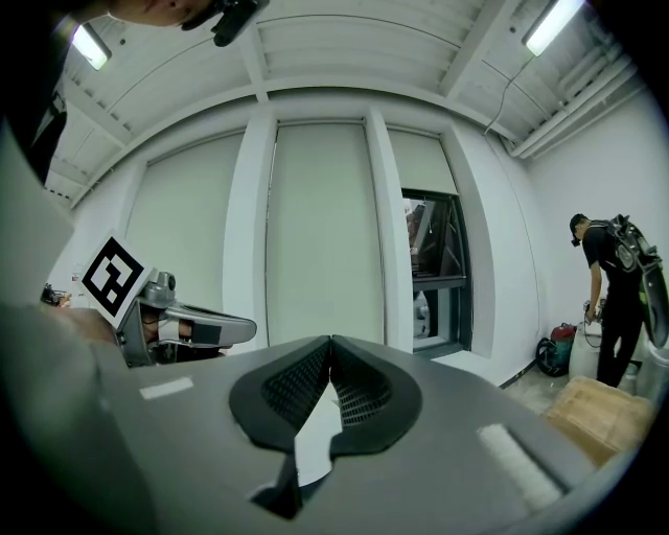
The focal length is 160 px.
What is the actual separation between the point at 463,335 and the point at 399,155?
68.36 inches

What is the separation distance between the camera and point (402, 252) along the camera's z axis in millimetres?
857

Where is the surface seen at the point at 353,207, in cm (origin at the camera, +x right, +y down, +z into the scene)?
(14.1, -40.4, 109.0)

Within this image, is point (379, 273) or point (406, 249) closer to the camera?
point (406, 249)

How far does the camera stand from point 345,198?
109.4 cm

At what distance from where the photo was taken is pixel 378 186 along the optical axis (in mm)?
1027

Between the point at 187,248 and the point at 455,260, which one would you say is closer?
the point at 187,248

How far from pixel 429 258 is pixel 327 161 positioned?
1277 mm

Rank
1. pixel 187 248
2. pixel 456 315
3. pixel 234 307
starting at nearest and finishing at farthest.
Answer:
pixel 234 307 → pixel 187 248 → pixel 456 315

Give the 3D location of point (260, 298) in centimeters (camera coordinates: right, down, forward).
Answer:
(-46.5, 21.9, 93.9)

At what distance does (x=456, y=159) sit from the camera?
111.3cm

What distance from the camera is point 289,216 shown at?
1.07 m

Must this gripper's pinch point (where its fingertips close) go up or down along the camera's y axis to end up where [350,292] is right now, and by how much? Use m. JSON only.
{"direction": "down", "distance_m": 0.133}

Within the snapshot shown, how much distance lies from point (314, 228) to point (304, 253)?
0.606 feet

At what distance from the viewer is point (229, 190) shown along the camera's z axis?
3.460ft

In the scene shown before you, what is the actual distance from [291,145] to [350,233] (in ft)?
3.03

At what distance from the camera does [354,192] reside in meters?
1.10

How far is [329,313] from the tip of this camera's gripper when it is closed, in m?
0.94

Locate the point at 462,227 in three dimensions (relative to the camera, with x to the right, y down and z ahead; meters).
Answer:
(1.160, -0.331, 1.180)

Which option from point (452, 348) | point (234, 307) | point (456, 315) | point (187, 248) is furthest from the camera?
point (456, 315)

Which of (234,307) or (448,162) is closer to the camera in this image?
(234,307)

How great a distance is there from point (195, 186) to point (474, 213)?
7.922ft

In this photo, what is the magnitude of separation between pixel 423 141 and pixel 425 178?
19.21 inches

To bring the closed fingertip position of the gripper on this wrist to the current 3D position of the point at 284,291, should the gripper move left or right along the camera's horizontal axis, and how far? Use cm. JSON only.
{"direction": "left", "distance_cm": 32.0}

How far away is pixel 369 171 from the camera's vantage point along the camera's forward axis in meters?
1.13

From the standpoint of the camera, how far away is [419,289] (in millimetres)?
1143

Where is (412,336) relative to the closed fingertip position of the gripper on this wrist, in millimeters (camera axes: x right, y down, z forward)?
(455, 367, 699)
